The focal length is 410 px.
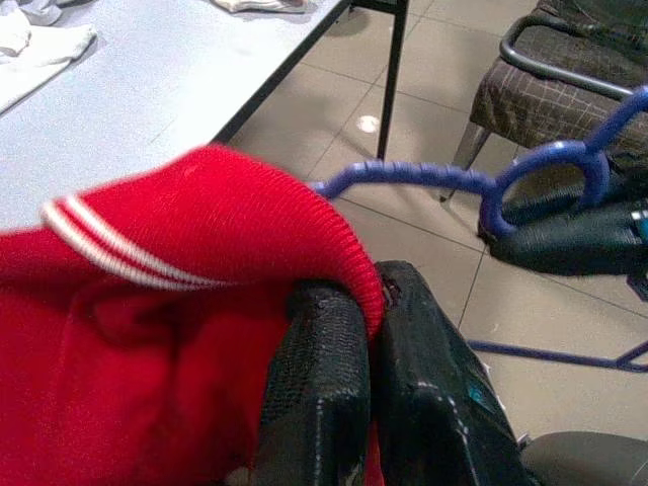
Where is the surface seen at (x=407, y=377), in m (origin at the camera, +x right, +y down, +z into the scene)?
(0.011, 0.019, 0.061)

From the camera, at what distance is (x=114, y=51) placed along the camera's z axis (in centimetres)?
40.2

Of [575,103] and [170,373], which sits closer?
[170,373]

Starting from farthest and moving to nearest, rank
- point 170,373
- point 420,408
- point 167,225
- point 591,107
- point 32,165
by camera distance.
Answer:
1. point 591,107
2. point 32,165
3. point 170,373
4. point 167,225
5. point 420,408

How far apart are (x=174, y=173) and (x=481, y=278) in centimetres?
114.2

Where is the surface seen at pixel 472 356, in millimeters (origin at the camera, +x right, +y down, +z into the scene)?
(24, 18, 69)

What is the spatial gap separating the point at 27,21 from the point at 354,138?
107.3 cm

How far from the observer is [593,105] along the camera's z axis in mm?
840

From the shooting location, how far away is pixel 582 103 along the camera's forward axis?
0.839m

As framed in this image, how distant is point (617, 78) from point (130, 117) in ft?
3.263

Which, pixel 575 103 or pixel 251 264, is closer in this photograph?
pixel 251 264

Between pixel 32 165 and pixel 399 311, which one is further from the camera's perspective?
pixel 32 165

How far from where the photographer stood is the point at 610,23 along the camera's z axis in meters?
0.944

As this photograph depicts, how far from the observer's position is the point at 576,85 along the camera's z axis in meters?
0.856

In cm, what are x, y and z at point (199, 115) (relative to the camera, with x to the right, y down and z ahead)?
(-11.1, -11.2, 34.8)

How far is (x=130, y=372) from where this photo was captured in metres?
0.129

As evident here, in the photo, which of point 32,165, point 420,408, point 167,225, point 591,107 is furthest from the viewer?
point 591,107

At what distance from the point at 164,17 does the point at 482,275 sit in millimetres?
976

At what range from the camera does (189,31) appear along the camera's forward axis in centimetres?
41.9

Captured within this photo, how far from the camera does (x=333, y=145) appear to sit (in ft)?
4.481

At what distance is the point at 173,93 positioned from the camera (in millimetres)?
365

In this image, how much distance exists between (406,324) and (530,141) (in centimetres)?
101.4
